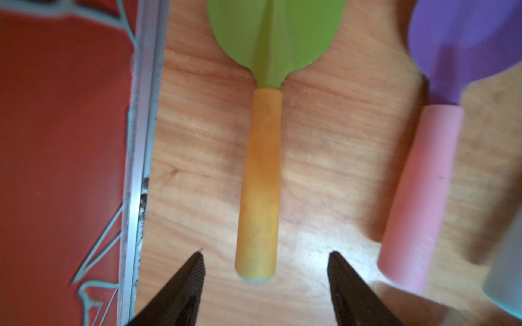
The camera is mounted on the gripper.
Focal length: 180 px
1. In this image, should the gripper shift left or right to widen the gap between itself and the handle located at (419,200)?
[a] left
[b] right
[a] left
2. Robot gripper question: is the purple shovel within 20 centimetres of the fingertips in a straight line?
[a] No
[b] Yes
[b] Yes
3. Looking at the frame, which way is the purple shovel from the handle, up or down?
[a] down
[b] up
[b] up
